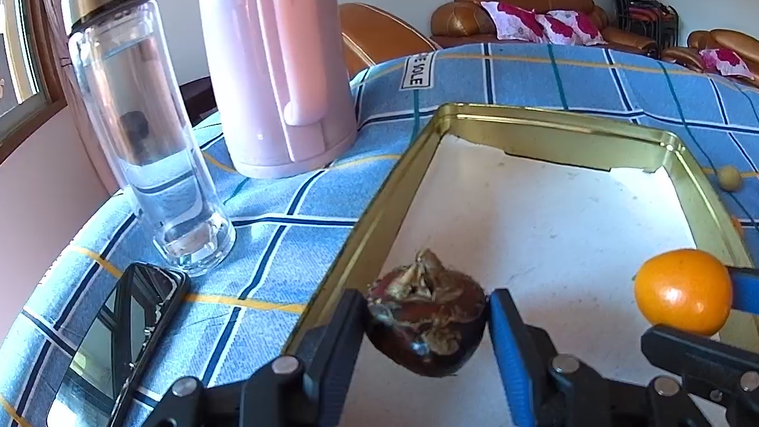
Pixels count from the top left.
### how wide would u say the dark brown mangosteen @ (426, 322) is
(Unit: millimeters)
About 40 millimeters.

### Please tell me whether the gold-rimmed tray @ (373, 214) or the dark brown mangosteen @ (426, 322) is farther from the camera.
The gold-rimmed tray.

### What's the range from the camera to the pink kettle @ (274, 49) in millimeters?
About 208 millimeters.

